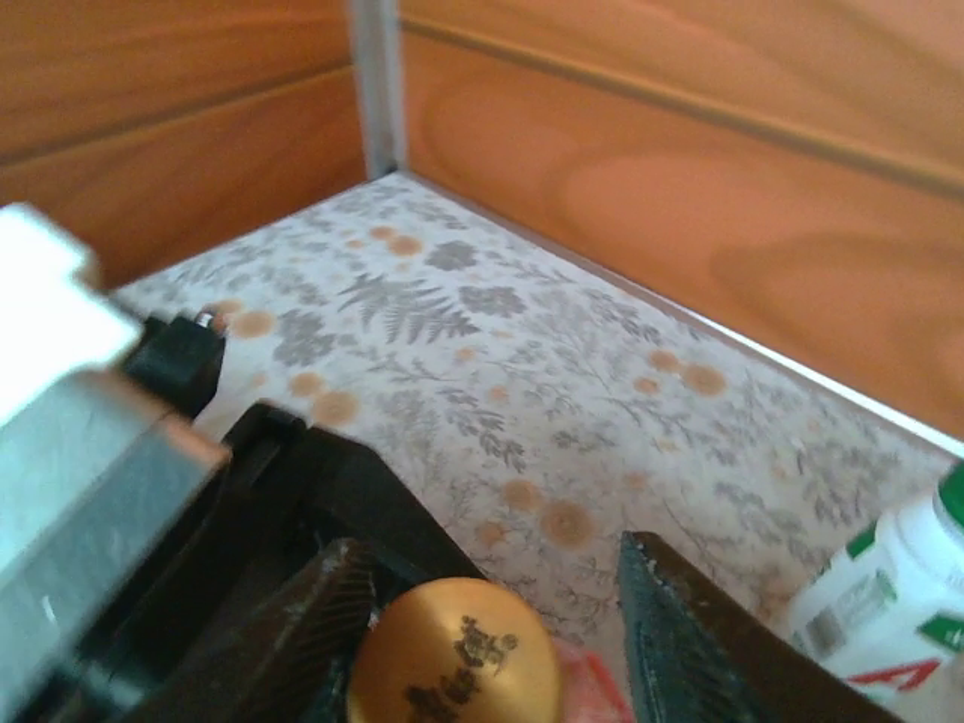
left/right shift for the orange-gold cap at <452, 660>: 0.6 centimeters to the left
